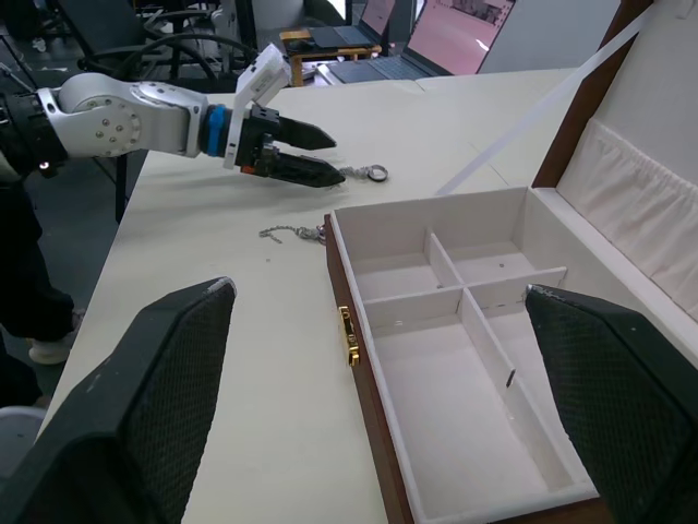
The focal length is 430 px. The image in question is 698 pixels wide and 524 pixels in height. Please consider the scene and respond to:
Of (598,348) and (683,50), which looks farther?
(683,50)

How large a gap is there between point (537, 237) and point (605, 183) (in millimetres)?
61

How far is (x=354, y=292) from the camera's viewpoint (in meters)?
0.242

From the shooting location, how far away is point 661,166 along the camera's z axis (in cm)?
26.2

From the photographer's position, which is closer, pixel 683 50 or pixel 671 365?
pixel 671 365

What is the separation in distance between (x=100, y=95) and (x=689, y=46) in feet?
1.339

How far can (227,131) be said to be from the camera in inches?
15.35

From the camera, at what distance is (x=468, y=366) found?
26.9cm

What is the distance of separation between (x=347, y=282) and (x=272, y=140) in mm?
204

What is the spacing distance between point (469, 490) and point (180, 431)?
0.623 feet

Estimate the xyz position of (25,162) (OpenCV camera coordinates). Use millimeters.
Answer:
(-257, -81, 339)

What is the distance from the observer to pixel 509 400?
0.246 metres

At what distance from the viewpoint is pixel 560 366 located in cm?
8.9

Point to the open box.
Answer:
(458,348)

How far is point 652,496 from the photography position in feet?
0.208

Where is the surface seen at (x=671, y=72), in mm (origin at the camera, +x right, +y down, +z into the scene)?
(199, -116, 256)

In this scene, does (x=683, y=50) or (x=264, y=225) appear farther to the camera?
(x=264, y=225)

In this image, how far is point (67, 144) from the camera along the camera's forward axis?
34.3 centimetres
